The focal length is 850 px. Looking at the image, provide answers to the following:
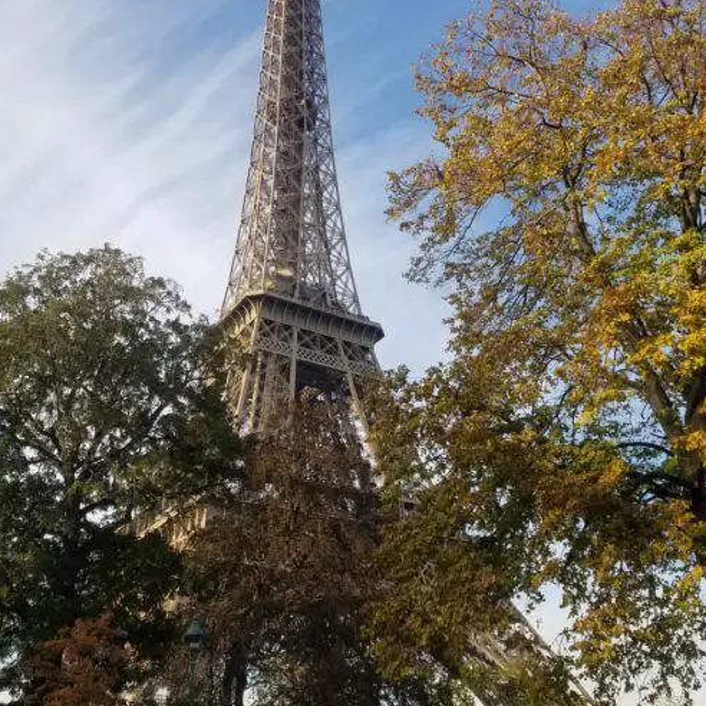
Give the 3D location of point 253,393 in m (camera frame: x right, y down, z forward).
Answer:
(-5.13, 2.11, 43.37)

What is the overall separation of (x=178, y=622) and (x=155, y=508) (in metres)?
3.12

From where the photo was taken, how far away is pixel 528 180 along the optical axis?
1312 centimetres

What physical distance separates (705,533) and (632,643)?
74.2 inches

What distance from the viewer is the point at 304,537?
21404 mm

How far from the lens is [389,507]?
14104 millimetres

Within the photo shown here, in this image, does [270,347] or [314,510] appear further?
[270,347]

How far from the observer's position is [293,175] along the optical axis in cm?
6246

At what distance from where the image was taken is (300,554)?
70.0 feet

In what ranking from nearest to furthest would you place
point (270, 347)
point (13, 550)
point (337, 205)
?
point (13, 550) < point (270, 347) < point (337, 205)

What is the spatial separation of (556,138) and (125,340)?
13.9 m

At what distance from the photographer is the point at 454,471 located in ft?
42.2

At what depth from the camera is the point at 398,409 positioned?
45.4 feet

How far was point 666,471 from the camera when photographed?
12.7m

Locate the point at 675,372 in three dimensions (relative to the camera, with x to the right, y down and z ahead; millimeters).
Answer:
(4422, 270, 11739)

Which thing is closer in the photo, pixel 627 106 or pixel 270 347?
pixel 627 106

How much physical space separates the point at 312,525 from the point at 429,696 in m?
5.78

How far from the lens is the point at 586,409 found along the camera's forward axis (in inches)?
458

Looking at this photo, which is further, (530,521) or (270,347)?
(270,347)

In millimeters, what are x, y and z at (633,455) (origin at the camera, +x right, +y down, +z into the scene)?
(4447, 1630, 13496)

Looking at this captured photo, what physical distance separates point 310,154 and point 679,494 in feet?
177

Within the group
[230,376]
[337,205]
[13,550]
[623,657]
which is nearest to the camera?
[623,657]

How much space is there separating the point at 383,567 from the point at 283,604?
689 centimetres
